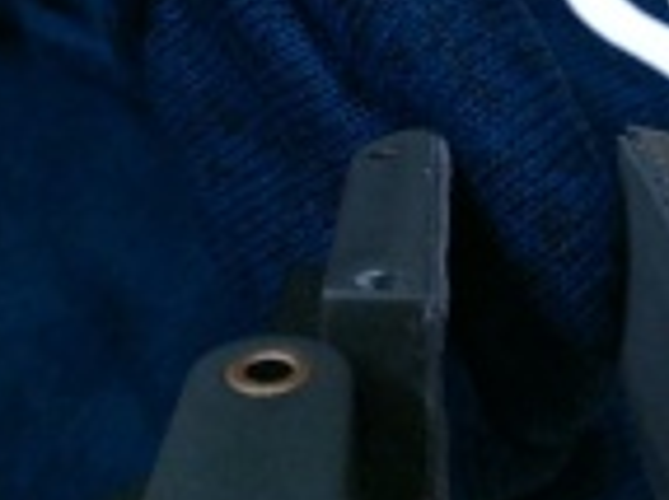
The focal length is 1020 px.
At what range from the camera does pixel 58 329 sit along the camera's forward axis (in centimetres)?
20.5

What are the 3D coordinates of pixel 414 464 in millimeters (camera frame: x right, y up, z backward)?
(6, -16, -77)

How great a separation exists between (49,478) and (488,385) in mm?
100

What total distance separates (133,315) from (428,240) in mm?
131

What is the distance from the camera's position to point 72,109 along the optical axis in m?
0.232

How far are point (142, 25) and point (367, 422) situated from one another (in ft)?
0.296

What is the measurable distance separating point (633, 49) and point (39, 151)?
0.441 ft

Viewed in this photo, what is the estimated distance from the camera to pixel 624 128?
0.138 m

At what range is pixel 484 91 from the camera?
0.107m

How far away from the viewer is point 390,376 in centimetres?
7.5

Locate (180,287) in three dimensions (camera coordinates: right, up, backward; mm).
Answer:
(-29, -7, -204)

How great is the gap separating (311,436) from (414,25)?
0.060 metres

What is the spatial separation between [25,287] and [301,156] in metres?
0.102

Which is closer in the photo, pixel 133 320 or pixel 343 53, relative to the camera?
pixel 343 53

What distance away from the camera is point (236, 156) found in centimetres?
13.5

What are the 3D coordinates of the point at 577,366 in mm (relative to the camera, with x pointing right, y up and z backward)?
(26, -12, -107)

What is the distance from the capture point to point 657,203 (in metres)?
0.088

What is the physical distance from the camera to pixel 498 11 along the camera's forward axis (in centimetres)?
11.1

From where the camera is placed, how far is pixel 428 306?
74mm

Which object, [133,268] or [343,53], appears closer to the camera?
[343,53]
